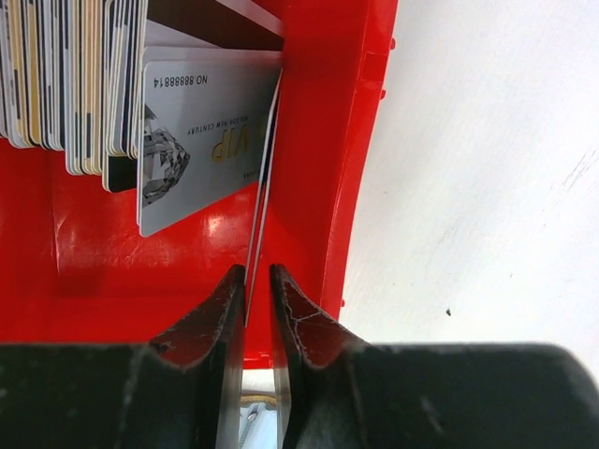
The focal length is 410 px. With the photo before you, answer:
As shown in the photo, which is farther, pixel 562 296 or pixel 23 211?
pixel 562 296

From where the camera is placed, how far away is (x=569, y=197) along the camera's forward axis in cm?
27.5

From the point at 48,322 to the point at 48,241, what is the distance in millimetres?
35

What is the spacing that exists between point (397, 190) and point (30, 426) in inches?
8.59

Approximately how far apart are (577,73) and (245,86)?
200mm

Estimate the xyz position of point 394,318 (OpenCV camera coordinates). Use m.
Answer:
(0.060, 0.060, 0.264)

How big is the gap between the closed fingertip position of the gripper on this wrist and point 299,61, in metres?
0.083

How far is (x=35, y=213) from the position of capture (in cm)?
14.7

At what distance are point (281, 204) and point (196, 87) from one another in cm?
6.4

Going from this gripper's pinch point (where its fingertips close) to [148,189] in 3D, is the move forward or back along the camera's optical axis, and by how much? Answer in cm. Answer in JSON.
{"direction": "back", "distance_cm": 2.9}

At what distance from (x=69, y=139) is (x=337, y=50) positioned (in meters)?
0.085

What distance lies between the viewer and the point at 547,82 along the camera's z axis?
9.35 inches

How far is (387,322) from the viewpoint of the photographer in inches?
10.39

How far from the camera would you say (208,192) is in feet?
0.496

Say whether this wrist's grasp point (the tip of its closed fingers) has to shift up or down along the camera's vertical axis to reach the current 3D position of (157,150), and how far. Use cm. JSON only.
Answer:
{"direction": "up", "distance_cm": 4.0}

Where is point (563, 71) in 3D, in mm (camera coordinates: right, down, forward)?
(146, -85, 238)

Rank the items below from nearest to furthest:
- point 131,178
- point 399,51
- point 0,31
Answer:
point 0,31
point 131,178
point 399,51

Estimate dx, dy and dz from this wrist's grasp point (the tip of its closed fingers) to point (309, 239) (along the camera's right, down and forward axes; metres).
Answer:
(0.019, -0.012, 0.001)

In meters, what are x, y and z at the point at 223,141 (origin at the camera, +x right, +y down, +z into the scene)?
(-0.029, -0.031, 0.150)

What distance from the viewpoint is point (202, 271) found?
8.11 inches

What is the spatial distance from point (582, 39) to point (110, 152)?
25.4cm

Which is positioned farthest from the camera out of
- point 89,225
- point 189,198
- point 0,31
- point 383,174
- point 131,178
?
point 383,174

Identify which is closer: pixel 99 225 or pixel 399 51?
pixel 99 225

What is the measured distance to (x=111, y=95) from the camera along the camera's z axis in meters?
0.107

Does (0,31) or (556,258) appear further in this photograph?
(556,258)

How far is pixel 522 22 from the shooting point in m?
0.219

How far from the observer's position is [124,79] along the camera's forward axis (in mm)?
107
